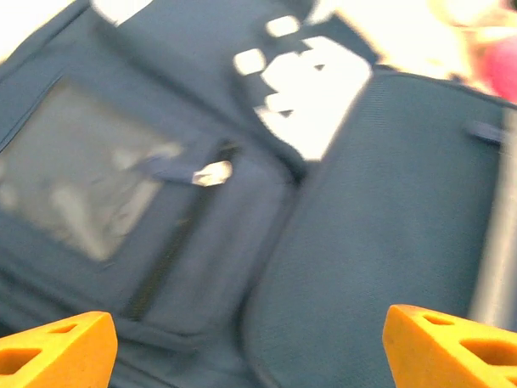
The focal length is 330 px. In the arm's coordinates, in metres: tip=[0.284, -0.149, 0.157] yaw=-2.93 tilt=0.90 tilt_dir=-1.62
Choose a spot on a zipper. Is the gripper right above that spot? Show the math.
Zipper: at (216, 173)
Going straight down, the gripper lands at: (200, 329)
Offset right in the picture ≈ 0.006 m
Offset up in the picture ≈ 0.084 m
Picture right, in the arm's axes = (cos(yaw), sin(yaw)) = (cos(-2.93), sin(-2.93)) = (-0.978, -0.210)
Picture up, in the arm's axes = (-sin(yaw), cos(yaw)) = (0.210, -0.978)
Move = offset right × picture right + offset up × picture up = 0.006 × (-0.978, -0.210) + 0.084 × (0.210, -0.978) = (0.012, -0.083) m
New position = tip + move = (0.284, -0.149) + (0.012, -0.083) = (0.296, -0.232) m
Distance to move = √(0.012² + (-0.083)²) = 0.084 m
Lined up (within 0.02 m)? 0.084 ≥ 0.02, so no
